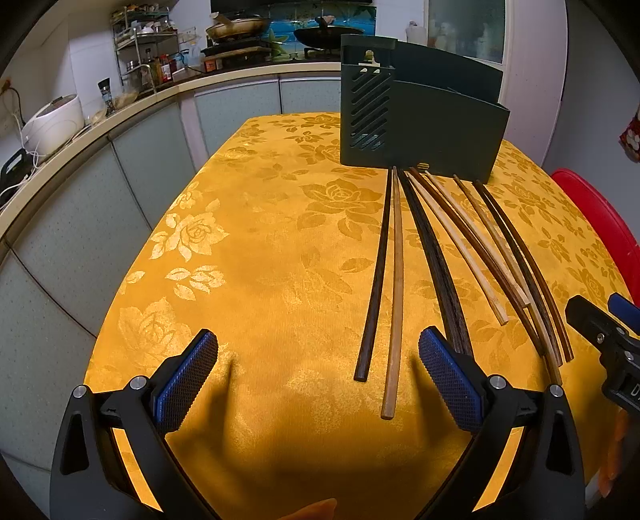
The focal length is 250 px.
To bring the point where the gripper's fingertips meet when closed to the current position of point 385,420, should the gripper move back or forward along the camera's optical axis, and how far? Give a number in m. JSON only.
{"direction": "back", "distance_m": 0.024}

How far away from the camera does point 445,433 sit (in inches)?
3.78

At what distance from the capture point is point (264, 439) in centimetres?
10.1

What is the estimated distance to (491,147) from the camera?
0.23m

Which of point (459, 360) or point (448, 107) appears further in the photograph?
point (448, 107)

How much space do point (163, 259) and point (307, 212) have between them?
139mm

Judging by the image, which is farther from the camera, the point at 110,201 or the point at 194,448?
the point at 110,201

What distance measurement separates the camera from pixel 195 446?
93 mm

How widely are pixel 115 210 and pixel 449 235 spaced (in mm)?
801

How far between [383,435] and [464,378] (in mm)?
60

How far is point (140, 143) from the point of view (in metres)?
0.59

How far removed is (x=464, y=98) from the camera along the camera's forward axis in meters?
0.19

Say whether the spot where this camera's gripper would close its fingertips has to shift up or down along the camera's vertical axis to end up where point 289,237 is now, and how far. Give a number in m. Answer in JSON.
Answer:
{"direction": "up", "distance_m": 0.055}

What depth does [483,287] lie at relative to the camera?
15.7cm

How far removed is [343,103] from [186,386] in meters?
0.28

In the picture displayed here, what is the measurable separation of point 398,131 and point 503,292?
0.20 metres

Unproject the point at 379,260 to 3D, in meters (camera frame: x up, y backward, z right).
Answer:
(0.002, -0.181, 0.046)

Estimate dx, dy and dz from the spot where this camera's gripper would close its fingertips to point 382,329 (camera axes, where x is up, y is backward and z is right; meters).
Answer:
(-0.006, -0.013, 0.040)

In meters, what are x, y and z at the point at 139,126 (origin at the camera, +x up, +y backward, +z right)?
(0.454, -0.561, -0.594)

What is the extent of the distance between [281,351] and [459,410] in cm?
10.0

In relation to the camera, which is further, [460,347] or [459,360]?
[460,347]

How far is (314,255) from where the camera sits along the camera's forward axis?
185 millimetres

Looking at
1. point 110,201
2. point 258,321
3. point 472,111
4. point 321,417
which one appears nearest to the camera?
point 321,417

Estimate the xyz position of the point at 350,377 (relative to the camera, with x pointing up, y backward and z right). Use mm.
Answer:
(-63, -124, 18)

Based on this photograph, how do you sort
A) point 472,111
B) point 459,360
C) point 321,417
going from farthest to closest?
point 472,111, point 321,417, point 459,360

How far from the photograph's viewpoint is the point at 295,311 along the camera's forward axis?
154 mm

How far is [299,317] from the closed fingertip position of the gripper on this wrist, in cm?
2.4
